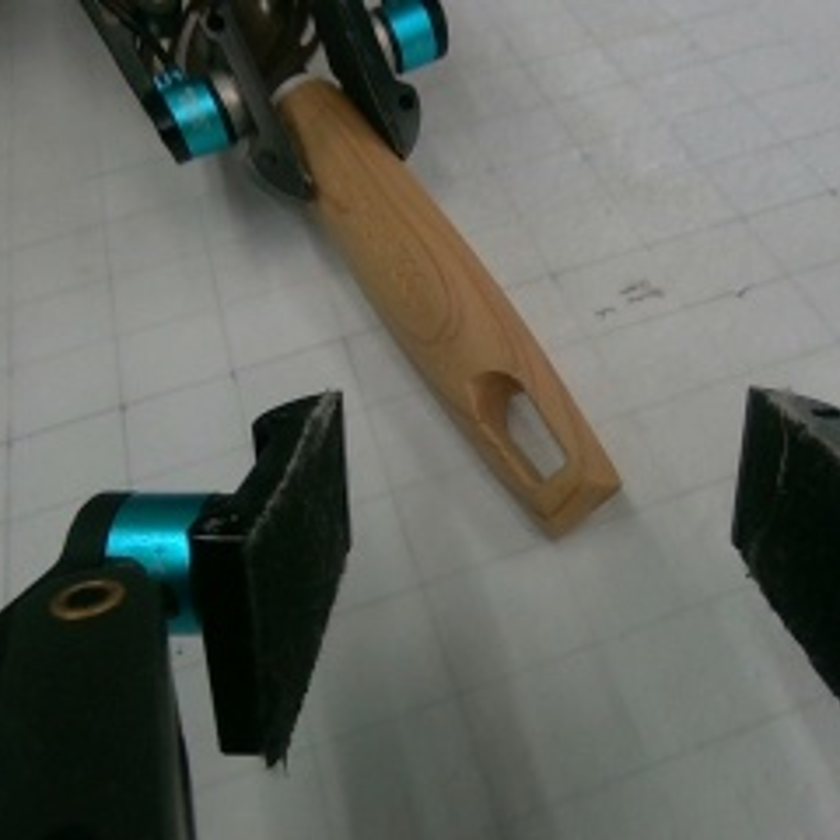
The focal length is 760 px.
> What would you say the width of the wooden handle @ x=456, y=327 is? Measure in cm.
2.2
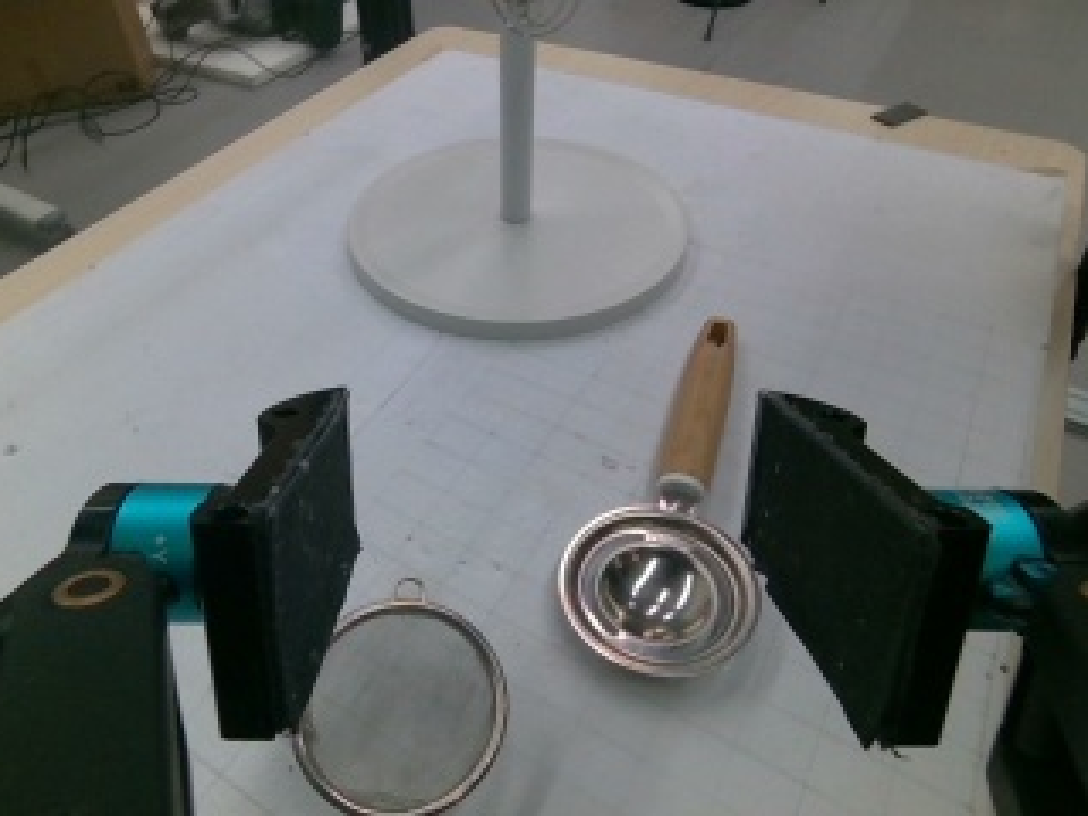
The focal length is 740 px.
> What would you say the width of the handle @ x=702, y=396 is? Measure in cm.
2.4
